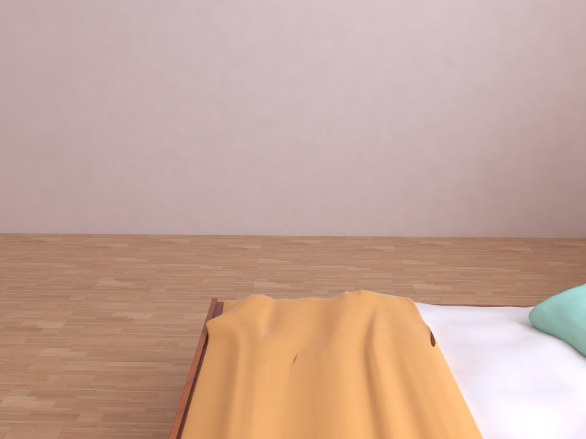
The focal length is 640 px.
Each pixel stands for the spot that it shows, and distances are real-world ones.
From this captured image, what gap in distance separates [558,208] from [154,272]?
2.51 metres

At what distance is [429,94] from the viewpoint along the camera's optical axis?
3.89 meters

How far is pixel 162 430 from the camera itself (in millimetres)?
2066

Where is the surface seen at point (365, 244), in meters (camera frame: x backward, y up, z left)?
(-3.96, -0.16, -0.44)

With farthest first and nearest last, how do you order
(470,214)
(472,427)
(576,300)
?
(470,214)
(576,300)
(472,427)

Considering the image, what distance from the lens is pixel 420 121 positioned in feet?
12.9

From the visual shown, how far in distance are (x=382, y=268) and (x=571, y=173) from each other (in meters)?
1.42

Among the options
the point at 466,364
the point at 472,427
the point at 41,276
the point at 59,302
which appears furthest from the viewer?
the point at 41,276

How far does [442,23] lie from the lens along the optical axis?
3.78 meters

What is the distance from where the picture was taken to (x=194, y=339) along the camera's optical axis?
2.70 metres

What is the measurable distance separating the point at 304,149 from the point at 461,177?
0.99m

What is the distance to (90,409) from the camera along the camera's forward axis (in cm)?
218

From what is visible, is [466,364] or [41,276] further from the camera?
[41,276]

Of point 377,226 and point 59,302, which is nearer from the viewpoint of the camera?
point 59,302

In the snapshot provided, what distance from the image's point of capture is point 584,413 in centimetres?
162

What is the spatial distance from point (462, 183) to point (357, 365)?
8.08 ft

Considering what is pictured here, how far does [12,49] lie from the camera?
382 centimetres

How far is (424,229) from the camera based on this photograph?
4115 millimetres

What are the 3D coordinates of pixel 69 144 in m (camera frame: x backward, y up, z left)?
(-3.97, 0.46, 1.39)

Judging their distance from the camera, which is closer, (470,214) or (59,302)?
(59,302)

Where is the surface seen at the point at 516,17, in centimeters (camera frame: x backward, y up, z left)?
(-377, 117, -129)

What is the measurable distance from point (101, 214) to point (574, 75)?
302 centimetres

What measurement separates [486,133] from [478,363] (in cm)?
236
